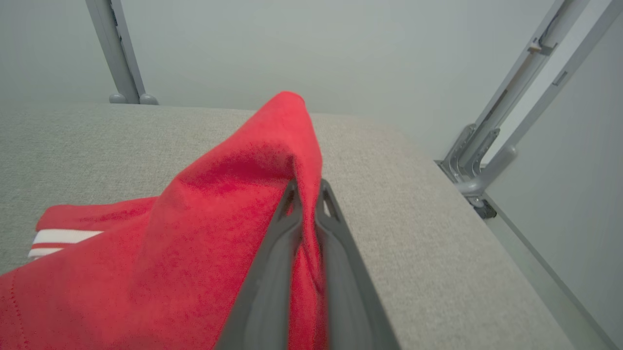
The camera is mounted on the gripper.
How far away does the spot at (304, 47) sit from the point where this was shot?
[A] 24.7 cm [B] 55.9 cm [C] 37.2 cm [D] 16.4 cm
B
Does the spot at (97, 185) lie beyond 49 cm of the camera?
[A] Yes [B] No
B
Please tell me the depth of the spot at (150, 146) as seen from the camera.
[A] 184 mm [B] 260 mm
B
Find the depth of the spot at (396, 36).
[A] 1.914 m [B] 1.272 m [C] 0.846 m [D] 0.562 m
D
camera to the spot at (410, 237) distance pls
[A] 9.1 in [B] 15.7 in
A
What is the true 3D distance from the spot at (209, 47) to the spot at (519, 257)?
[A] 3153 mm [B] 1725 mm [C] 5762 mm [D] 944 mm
D
